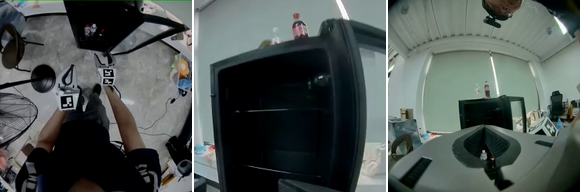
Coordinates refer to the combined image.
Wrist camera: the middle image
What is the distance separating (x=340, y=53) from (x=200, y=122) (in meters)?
1.676

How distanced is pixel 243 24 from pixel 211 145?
1.601m

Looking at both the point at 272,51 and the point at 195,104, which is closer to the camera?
the point at 272,51

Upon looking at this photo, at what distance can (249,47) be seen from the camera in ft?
3.991

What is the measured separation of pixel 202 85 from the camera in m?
1.310

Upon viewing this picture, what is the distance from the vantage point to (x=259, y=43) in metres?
1.196

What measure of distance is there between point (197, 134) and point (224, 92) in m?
1.349

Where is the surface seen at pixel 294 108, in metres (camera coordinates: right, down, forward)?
(0.014, 0.038, 0.396)

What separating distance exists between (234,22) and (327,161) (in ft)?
5.333

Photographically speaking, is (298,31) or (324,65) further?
(298,31)

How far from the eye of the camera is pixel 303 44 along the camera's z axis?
31.6 cm

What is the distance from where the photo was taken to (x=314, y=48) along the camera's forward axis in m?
0.313

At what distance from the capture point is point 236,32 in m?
1.267

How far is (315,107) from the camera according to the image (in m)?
0.378

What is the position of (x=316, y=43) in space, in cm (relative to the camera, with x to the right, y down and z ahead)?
(6.9, -13.0, 31.2)

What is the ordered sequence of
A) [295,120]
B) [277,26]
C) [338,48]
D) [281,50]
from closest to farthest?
[338,48], [281,50], [295,120], [277,26]

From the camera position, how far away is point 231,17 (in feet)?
4.298
